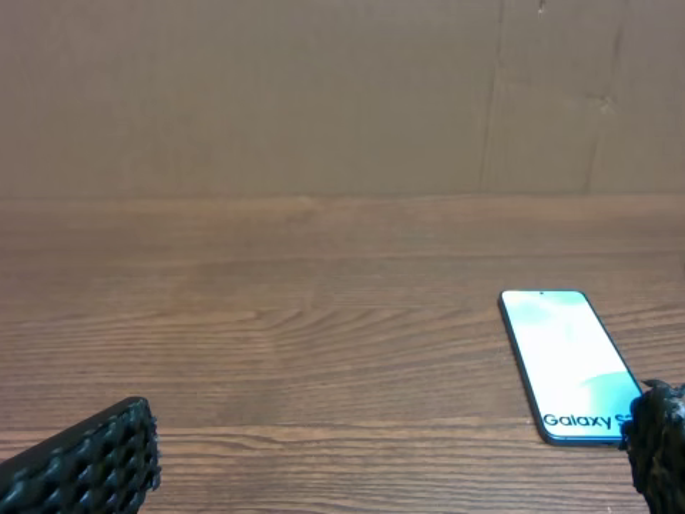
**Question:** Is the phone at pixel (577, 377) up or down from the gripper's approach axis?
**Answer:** Down.

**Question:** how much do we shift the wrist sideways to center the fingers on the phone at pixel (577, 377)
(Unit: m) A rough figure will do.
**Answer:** 0.14 m to the right.

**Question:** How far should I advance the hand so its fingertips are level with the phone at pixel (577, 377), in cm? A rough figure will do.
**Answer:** 18 cm.

